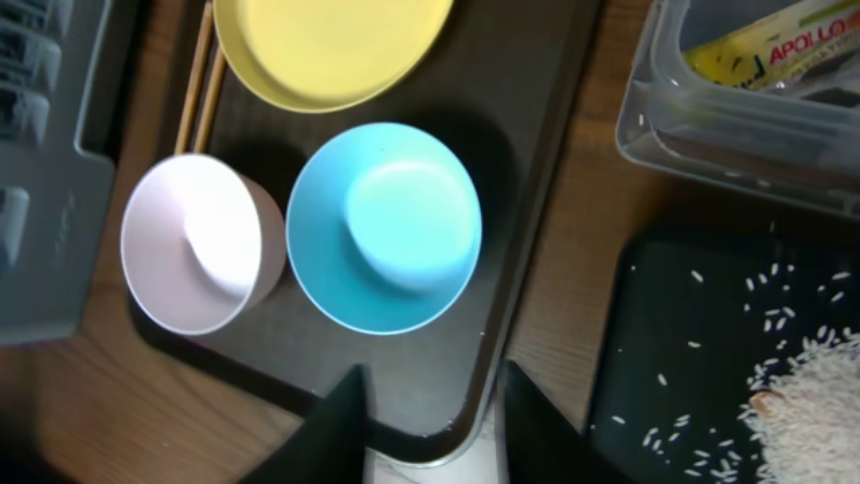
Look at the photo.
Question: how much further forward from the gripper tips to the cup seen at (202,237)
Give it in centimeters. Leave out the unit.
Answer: 23.7

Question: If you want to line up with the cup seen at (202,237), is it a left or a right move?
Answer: left

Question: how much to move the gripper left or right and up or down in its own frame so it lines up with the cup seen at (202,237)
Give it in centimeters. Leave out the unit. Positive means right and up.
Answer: -17.7, -6.8

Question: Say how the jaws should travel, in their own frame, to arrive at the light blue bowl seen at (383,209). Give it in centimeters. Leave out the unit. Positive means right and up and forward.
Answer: -3.0, -3.2, 20.4

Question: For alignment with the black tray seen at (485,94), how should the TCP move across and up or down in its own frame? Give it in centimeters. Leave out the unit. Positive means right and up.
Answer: 3.6, 4.0

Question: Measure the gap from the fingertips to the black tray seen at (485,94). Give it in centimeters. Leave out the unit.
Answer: 22.5

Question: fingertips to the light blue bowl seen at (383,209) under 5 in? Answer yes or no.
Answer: no

